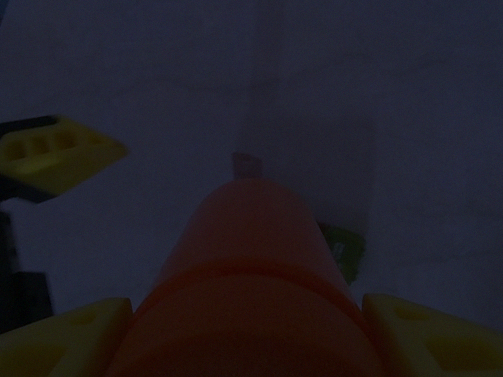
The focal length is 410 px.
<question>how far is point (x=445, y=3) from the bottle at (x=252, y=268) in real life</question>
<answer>around 0.313m</answer>
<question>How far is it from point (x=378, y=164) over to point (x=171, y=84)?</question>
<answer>around 0.226m</answer>
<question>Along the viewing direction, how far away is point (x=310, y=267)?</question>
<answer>around 0.080m</answer>
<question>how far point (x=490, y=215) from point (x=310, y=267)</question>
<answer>around 0.257m</answer>
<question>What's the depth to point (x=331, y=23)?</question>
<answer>around 0.346m</answer>
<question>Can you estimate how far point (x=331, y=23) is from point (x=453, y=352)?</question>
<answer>around 0.322m</answer>
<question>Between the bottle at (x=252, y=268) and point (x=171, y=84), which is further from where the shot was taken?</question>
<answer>point (x=171, y=84)</answer>
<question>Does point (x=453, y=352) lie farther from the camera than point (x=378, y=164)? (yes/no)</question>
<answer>no</answer>
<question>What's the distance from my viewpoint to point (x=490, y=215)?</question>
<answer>around 0.288m</answer>
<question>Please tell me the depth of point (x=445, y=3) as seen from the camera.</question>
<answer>around 0.306m</answer>
